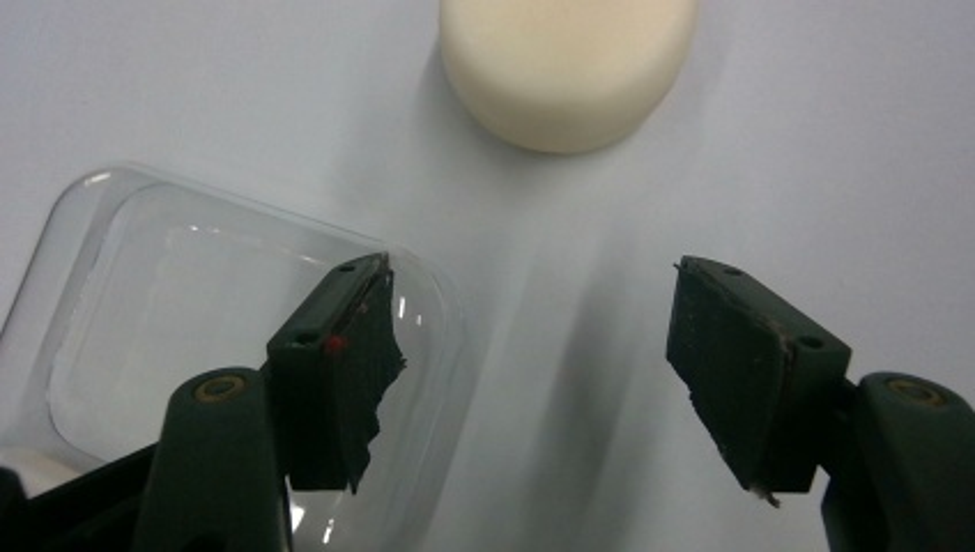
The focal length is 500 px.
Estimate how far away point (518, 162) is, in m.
0.15
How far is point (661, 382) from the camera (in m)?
0.14
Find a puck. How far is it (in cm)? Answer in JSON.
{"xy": [566, 63], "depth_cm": 11.5}
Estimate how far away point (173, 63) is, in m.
0.18
